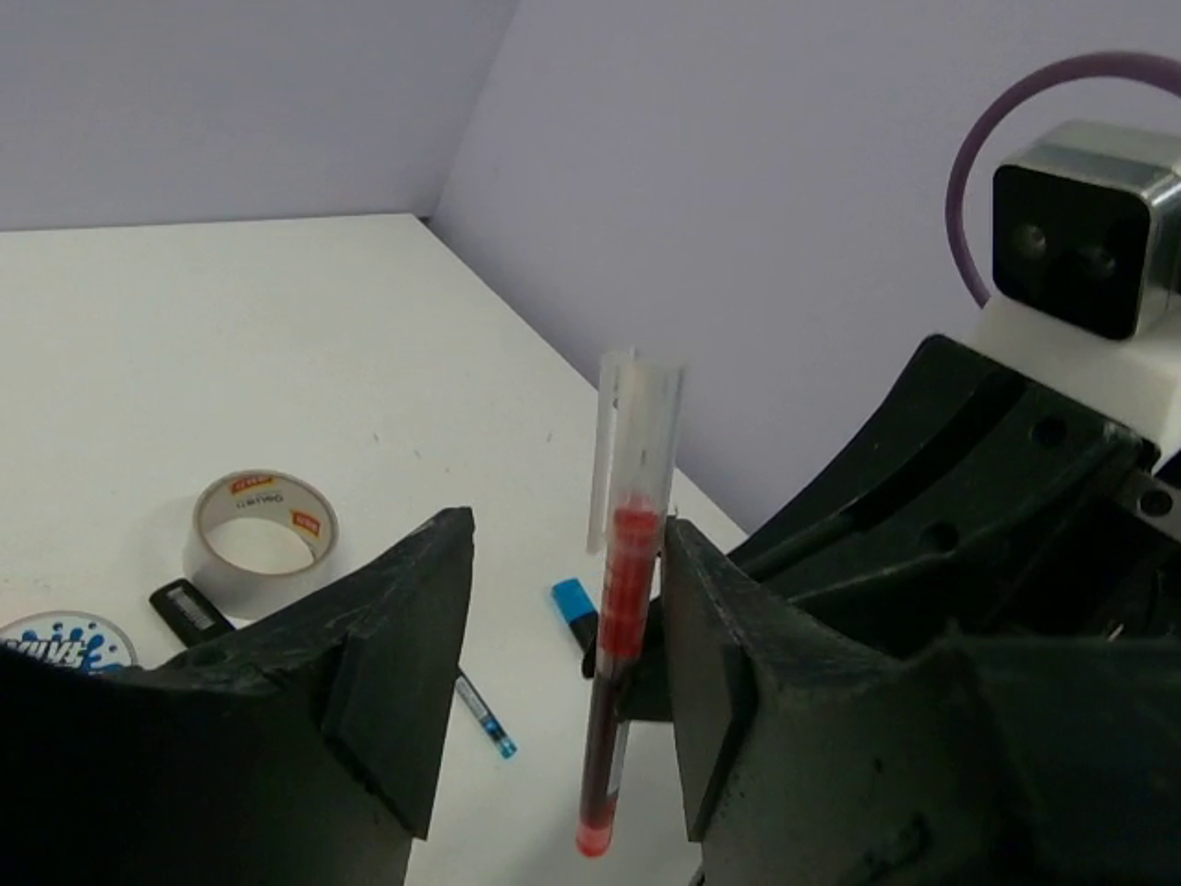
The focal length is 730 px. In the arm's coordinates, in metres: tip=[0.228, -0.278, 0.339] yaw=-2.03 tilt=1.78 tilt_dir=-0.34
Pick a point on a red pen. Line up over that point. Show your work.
Red pen: pixel (637, 388)
Going straight down, the gripper lands at: (561, 530)
Offset right in the picture ≈ -0.004 m
Offset up in the picture ≈ 0.000 m
Picture right, in the arm's axes = (cos(yaw), sin(yaw)) = (cos(-2.03), sin(-2.03)) = (-0.443, -0.896)
Picture up, in the arm's axes = (-sin(yaw), cos(yaw)) = (0.896, -0.443)
Move = offset right · picture right + offset up · picture up = -0.004 · (-0.443, -0.896) + 0.000 · (0.896, -0.443) = (0.002, 0.004) m
New position = tip + move = (0.228, -0.278) + (0.002, 0.004) = (0.230, -0.274) m
Distance to move = √(0.002² + 0.004²) = 0.004 m
Lined up before moving (within 0.02 m)? 0.004 < 0.02, so yes
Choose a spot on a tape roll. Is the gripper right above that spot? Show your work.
Tape roll: pixel (272, 497)
Going straight down, the gripper lands at: (561, 530)
Offset right in the picture ≈ -0.085 m
Offset up in the picture ≈ 0.256 m
Picture right, in the arm's axes = (cos(yaw), sin(yaw)) = (cos(-2.03), sin(-2.03)) = (-0.443, -0.896)
Picture up, in the arm's axes = (-sin(yaw), cos(yaw)) = (0.896, -0.443)
Move = offset right · picture right + offset up · picture up = -0.085 · (-0.443, -0.896) + 0.256 · (0.896, -0.443) = (0.267, -0.037) m
New position = tip + move = (0.228, -0.278) + (0.267, -0.037) = (0.495, -0.315) m
Distance to move = √(0.267² + (-0.037)²) = 0.270 m
Lined up (within 0.02 m)? 0.270 ≥ 0.02, so no
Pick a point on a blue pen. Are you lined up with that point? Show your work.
Blue pen: pixel (510, 748)
Going straight down, the gripper lands at: (561, 530)
Offset right in the picture ≈ 0.113 m (measured parallel to the ground, though from here the point appears left of the landing spot)
Offset up in the picture ≈ 0.146 m (measured parallel to the ground, though from here the point appears below the landing spot)
Picture right, in the arm's axes = (cos(yaw), sin(yaw)) = (cos(-2.03), sin(-2.03)) = (-0.443, -0.896)
Picture up, in the arm's axes = (-sin(yaw), cos(yaw)) = (0.896, -0.443)
Move = offset right · picture right + offset up · picture up = 0.113 · (-0.443, -0.896) + 0.146 · (0.896, -0.443) = (0.081, -0.166) m
New position = tip + move = (0.228, -0.278) + (0.081, -0.166) = (0.309, -0.444) m
Distance to move = √(0.081² + (-0.166)²) = 0.185 m
Lined up (within 0.02 m)? 0.185 ≥ 0.02, so no
